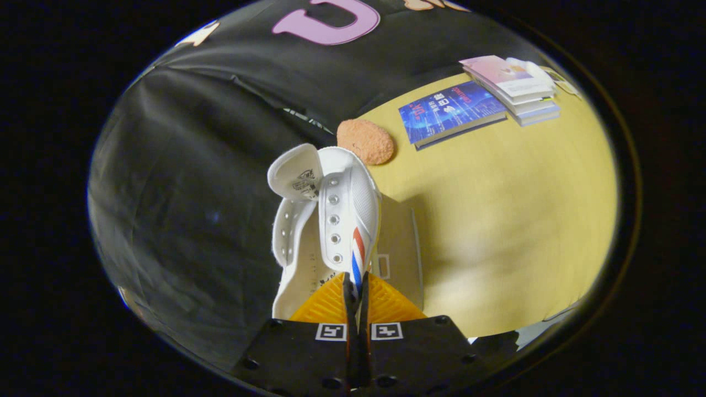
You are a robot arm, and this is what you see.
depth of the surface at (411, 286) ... 28.0 cm
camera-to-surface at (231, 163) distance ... 45.8 cm
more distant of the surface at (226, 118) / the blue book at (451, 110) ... the surface at (226, 118)
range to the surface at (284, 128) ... 61.7 cm
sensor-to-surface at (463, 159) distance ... 33.1 cm
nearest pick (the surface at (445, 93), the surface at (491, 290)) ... the surface at (491, 290)
